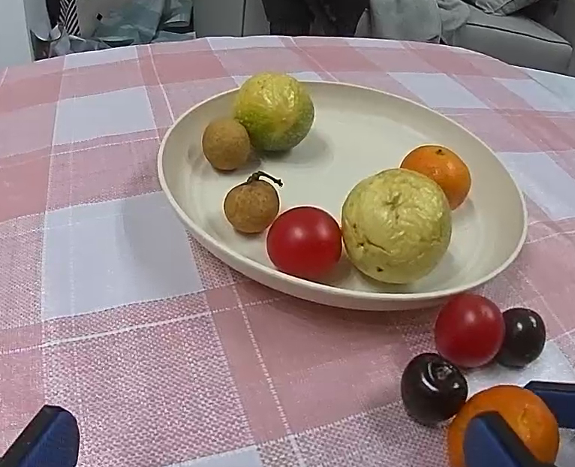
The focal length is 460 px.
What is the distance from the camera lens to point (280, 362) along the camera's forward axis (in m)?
0.180

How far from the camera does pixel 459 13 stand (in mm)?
1140

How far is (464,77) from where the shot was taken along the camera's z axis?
1.511 feet

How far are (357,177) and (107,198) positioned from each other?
5.80 inches

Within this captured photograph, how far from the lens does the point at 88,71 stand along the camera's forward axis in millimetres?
386

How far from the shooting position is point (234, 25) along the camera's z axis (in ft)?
3.560

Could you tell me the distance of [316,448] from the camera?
0.502 ft

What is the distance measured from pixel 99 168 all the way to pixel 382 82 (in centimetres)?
27.0

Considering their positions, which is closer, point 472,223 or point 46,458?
point 46,458

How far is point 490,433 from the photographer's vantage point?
3.50 inches

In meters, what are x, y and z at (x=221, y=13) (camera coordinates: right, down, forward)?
(-0.179, -0.620, 1.181)

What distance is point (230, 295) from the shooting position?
0.203 metres

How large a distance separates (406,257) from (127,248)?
0.435ft

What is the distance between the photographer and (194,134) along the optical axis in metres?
0.271

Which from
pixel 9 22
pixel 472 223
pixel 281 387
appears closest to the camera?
pixel 281 387

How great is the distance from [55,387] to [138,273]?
68mm

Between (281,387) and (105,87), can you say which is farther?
(105,87)

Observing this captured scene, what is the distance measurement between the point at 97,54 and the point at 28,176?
221 mm

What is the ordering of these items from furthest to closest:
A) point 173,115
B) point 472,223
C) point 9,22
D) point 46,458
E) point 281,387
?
1. point 9,22
2. point 173,115
3. point 472,223
4. point 281,387
5. point 46,458

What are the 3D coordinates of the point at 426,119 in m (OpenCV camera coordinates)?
(0.097, -0.081, 0.308)

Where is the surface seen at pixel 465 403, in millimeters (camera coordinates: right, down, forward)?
(64, 59, 149)

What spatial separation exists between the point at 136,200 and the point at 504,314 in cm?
19.8

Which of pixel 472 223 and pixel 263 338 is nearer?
pixel 263 338
